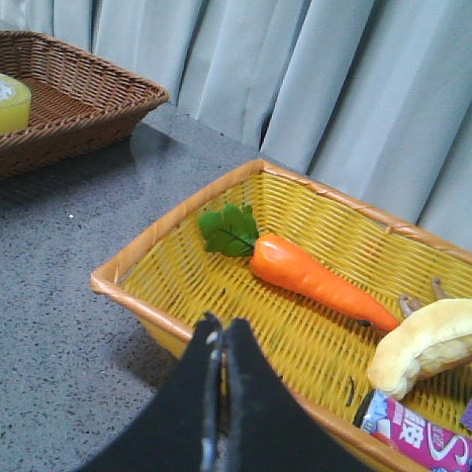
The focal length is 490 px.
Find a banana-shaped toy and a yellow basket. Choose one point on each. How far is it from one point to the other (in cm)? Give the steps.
Banana-shaped toy: at (448, 341), depth ~ 35.8 cm
Yellow basket: at (199, 203), depth ~ 41.2 cm
Offset in the image plane ~ 20.7 cm
Depth offset = 41.2 - 35.8 = 5.4 cm
Straight-line distance = sqrt(offset in the image plane**2 + depth offset**2) = sqrt(20.7**2 + 5.4**2) = 21.4 cm
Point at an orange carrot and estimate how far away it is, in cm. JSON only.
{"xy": [316, 279], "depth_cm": 41.5}
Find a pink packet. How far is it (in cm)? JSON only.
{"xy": [412, 432], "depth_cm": 28.5}
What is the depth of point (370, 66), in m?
0.638
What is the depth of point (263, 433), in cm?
7.0
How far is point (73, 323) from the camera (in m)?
0.349
